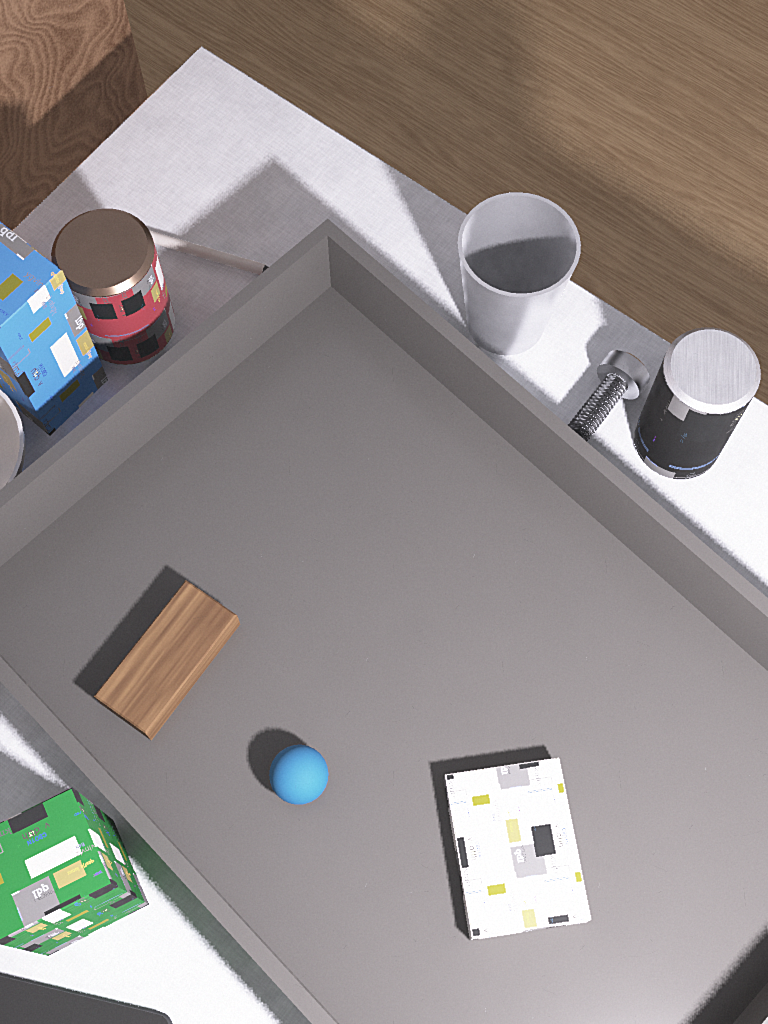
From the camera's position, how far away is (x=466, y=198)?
183.0 cm

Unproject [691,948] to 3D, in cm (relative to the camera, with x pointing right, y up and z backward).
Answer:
(20.3, -28.8, -86.4)

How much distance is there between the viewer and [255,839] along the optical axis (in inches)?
35.04

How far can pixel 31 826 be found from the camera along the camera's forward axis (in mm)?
769

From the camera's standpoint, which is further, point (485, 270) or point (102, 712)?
point (485, 270)

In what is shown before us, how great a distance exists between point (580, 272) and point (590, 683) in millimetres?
973

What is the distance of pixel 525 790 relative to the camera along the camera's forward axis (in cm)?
88.0

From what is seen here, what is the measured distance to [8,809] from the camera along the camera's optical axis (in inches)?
35.44

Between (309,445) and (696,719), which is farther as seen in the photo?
(309,445)

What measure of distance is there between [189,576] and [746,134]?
1.268 m

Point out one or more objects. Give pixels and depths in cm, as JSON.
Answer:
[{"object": "box", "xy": [515, 849], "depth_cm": 86.6}]

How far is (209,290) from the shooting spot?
1053 millimetres

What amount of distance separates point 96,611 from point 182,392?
0.575 ft

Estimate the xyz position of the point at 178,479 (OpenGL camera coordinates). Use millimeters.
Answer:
(-155, 24, -988)

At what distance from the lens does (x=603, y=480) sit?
91.8 cm

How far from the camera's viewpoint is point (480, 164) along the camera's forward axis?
1.851m

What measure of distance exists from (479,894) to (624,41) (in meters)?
1.461

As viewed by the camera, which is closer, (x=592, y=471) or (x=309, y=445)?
(x=592, y=471)
